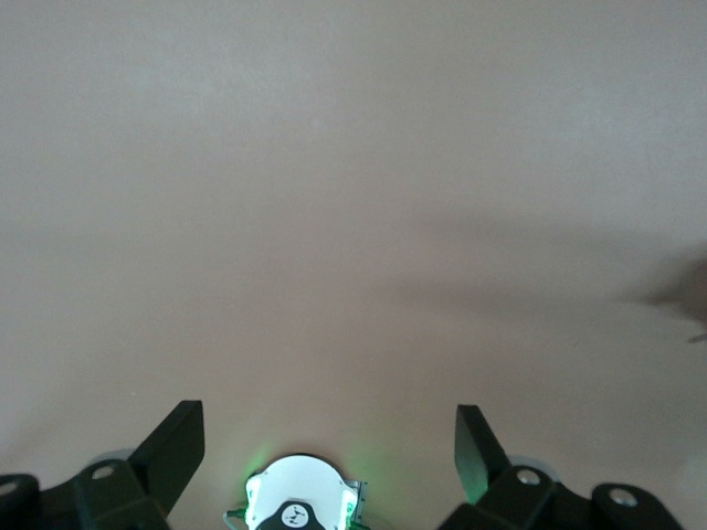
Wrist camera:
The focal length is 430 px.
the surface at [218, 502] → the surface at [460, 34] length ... 800 mm.
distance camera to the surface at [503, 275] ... 588 mm.
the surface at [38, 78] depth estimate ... 539 mm.
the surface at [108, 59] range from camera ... 528 mm.
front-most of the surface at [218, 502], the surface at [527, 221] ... The surface at [527, 221].
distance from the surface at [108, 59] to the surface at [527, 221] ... 572 mm.
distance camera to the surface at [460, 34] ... 504 mm.
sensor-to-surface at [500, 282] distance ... 591 mm.
